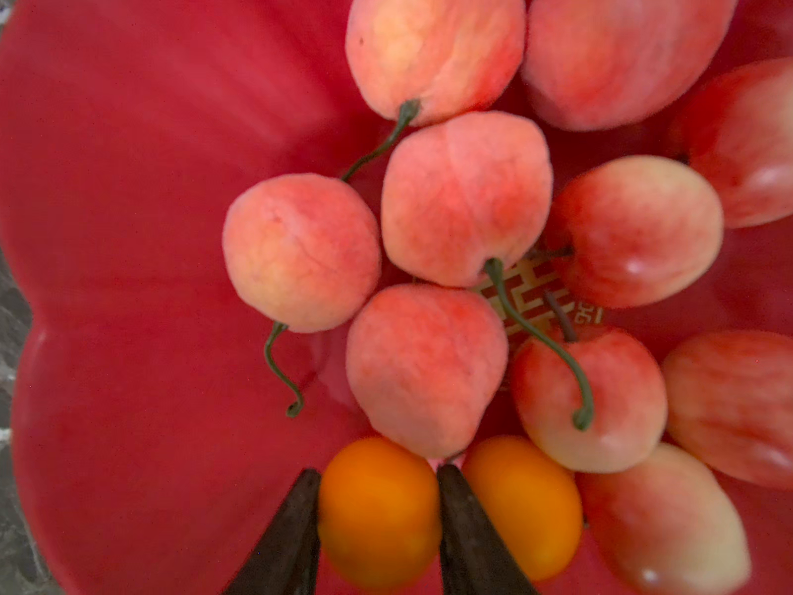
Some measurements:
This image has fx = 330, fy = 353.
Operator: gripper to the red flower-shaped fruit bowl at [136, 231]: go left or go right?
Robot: Left
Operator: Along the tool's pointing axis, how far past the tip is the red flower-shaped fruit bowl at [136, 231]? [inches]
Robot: 0.9 in
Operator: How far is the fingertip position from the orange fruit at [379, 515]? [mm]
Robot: 21 mm
